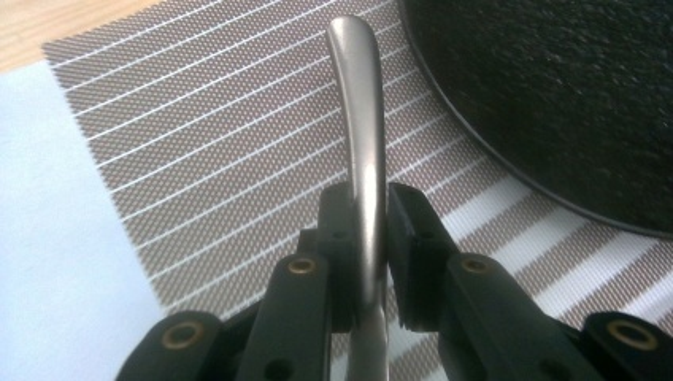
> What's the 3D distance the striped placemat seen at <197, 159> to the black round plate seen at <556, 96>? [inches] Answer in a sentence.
The striped placemat seen at <197, 159> and the black round plate seen at <556, 96> sit about 6.1 inches from each other.
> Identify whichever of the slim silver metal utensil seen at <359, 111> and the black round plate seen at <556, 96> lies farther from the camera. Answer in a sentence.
Measured from the camera, the farther of the slim silver metal utensil seen at <359, 111> and the black round plate seen at <556, 96> is the black round plate.
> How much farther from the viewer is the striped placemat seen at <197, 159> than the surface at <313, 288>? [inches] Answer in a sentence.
The striped placemat seen at <197, 159> is more remote from the camera than the surface at <313, 288> by 3.0 inches.
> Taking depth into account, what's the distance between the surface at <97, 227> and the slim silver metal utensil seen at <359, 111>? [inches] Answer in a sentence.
Taking depth into account, the surface at <97, 227> and the slim silver metal utensil seen at <359, 111> are 4.3 inches apart.
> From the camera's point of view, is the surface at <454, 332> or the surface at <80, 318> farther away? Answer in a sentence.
Depth comparison of the surface at <80, 318> and the surface at <454, 332>: the farther is the surface at <80, 318>.
